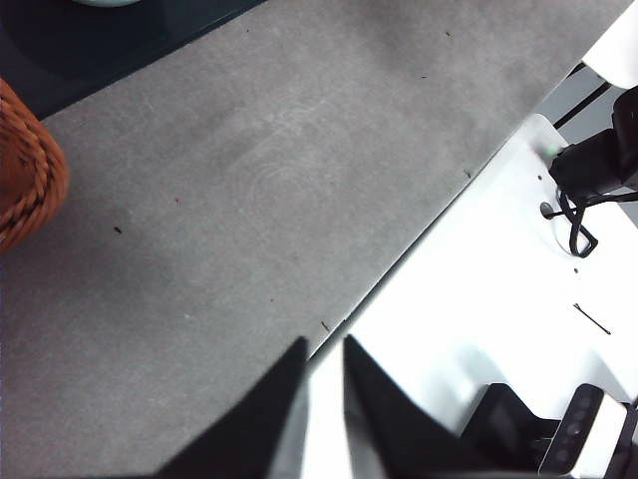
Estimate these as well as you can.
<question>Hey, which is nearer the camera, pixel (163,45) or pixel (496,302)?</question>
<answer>Pixel (163,45).</answer>
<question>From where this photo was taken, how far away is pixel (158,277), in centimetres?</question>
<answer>About 29.9 cm.</answer>
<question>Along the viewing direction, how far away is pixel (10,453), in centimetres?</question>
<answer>About 24.3 cm.</answer>
